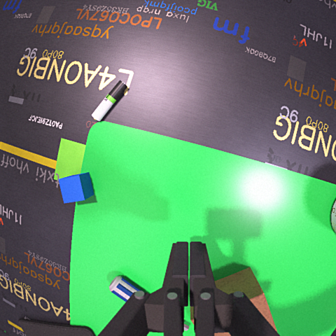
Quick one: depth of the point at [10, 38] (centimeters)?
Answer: I'd say 21.9 cm.
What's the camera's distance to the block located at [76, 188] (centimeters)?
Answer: Looks like 20.4 cm.
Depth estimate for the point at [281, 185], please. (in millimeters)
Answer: The depth is 213 mm.
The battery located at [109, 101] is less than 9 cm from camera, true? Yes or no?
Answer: No.
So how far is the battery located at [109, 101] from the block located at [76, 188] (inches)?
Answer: Roughly 3.4 in in a straight line.
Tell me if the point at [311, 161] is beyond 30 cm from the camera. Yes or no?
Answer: No.
